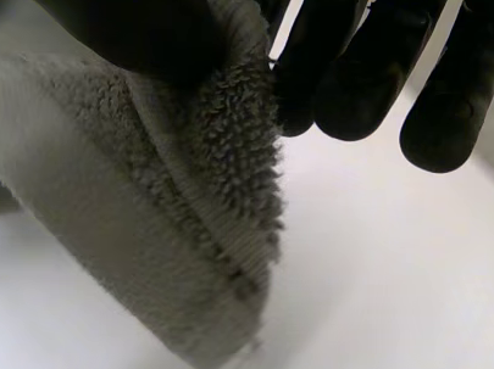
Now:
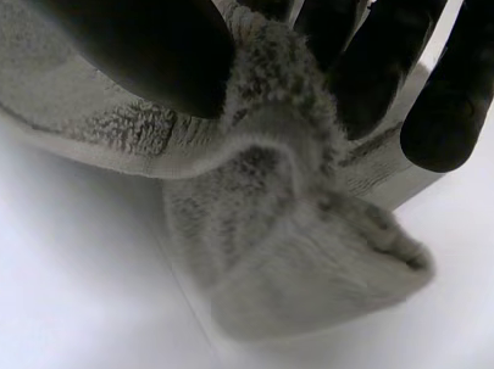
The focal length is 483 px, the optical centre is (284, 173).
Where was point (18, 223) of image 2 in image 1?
out of view
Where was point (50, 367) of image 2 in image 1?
out of view
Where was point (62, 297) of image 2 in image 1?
out of view
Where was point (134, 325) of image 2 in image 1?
out of view
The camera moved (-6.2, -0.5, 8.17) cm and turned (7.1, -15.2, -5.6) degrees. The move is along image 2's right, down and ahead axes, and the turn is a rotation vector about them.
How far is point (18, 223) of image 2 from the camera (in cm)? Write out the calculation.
Same point in image 1: out of view, so can't triangulate
Estimated depth ~ 22.2 cm
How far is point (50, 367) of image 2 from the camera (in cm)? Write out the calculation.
Same point in image 1: out of view, so can't triangulate
Estimated depth ~ 19.1 cm
